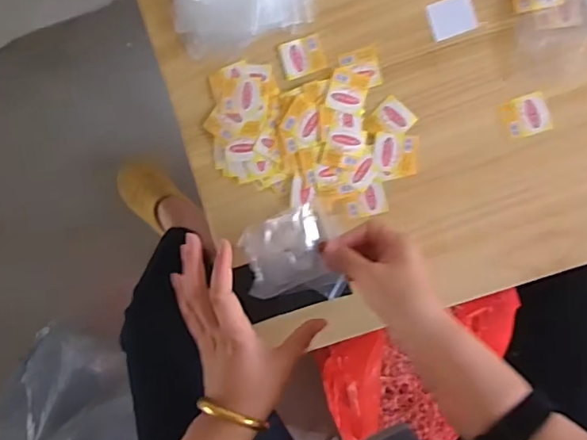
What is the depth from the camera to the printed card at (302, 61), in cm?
56.8
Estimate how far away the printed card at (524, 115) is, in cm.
52.5
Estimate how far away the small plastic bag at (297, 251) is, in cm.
49.0
